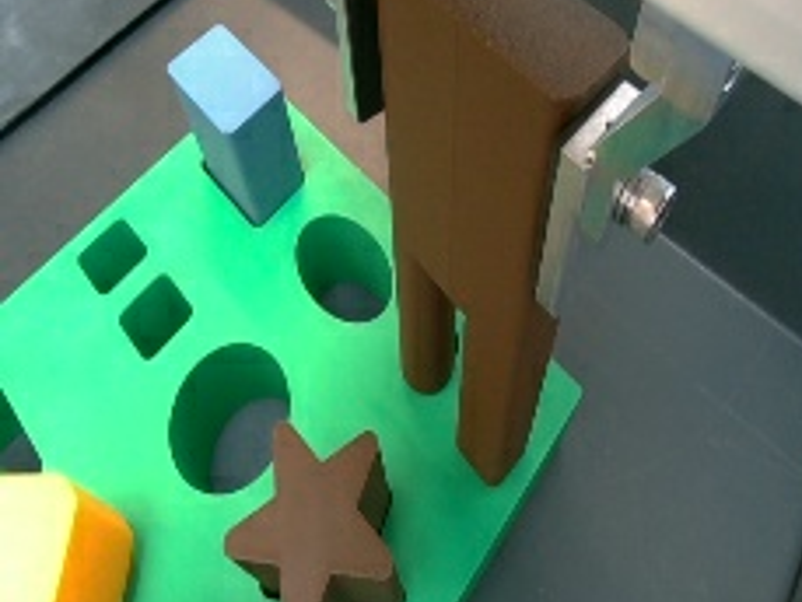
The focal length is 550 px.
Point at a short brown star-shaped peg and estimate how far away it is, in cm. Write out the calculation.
Position in the image: (316, 533)
Opposite edges: (233, 556), (379, 535)
Span in pixels = sqrt((379 - 233)**2 + (556 - 535)**2) = 148 px
True span ~ 4.5 cm
Distance = focal length * true span / span in pixels = 550 * 4.5 / 148 = 16.7 cm
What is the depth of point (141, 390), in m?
0.24
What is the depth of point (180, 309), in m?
0.28
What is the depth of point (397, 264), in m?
0.20
